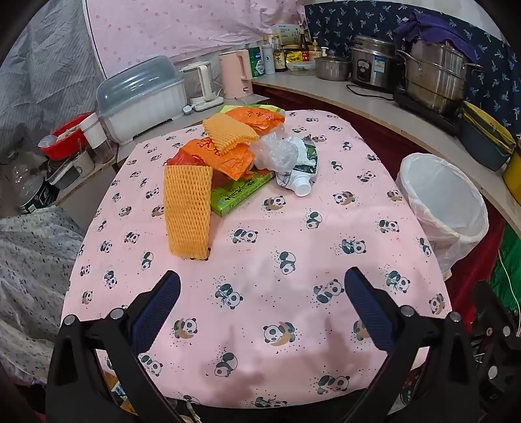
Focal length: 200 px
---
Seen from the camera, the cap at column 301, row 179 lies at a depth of 308 millimetres.
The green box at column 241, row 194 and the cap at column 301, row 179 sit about 99 millimetres from each other.
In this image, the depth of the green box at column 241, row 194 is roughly 319 millimetres.
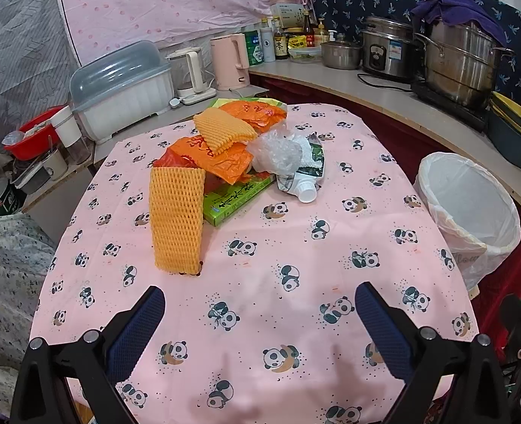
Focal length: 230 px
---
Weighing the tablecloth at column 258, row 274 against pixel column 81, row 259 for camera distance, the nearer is the tablecloth at column 258, row 274.
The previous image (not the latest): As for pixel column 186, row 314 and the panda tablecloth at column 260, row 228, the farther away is the panda tablecloth at column 260, row 228.
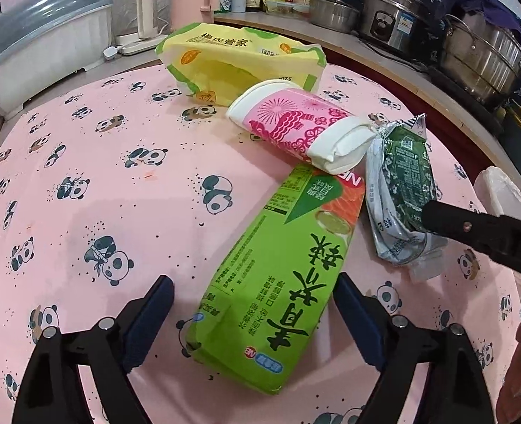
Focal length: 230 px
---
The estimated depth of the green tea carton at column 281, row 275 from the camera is 105 millimetres.
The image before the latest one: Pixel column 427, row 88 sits 526 millimetres from the camera.
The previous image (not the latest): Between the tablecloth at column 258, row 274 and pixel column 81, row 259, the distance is 312 millimetres.
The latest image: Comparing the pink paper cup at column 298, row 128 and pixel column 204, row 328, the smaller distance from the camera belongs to pixel column 204, row 328.
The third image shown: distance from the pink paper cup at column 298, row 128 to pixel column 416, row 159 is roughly 96 millimetres
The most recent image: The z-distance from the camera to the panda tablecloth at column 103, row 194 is 141 millimetres.
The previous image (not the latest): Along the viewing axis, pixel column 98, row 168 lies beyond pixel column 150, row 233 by 286 millimetres.
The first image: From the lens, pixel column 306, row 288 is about 226 millimetres away.
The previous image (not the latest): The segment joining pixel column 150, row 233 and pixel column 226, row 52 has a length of 794 millimetres.
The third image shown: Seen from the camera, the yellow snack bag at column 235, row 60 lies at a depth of 154 millimetres.
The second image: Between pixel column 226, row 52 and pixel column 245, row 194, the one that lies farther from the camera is pixel column 226, row 52.
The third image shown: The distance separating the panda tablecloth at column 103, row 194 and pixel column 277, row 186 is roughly 132 millimetres.
